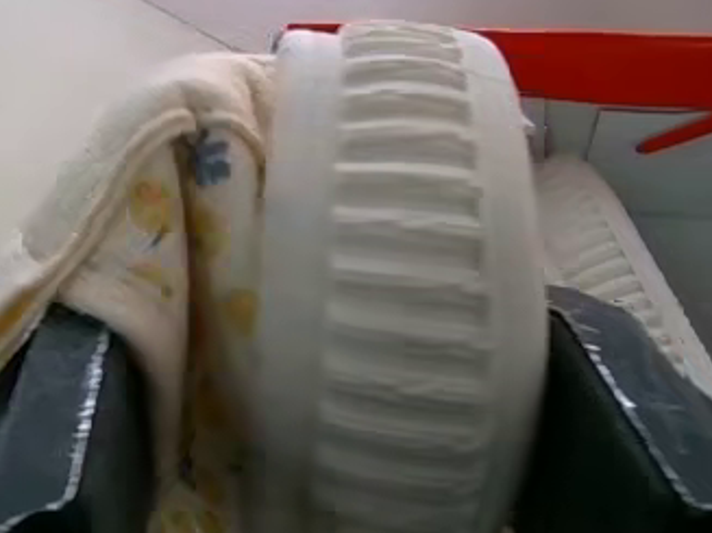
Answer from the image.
Input: Depth to the cream shoe at (408, 288), please. Measure in meters.
Output: 0.073 m.
Input: Give the 3D distance separating the spot at pixel (366, 77) and the cream shoe at (408, 288). Measure in meters.
Output: 0.023 m.
Input: The spot at pixel (253, 392) is how far from the camera in meters?
Output: 0.076 m.
Input: I need to know: is the spot at pixel (336, 329) over 0.1 m from the camera?
Output: Nope.
Input: Distance, the spot at pixel (253, 392) to the spot at pixel (210, 255) in meters?
Output: 0.013 m.
Input: How far does the spot at pixel (107, 135) lie from the point of view of this shot in meters?
Output: 0.077 m.
Input: From the camera, how far is the spot at pixel (416, 162) in meters?
Output: 0.078 m.
Input: please estimate depth for the spot at pixel (427, 129)
Measure in meters.
Output: 0.079 m.
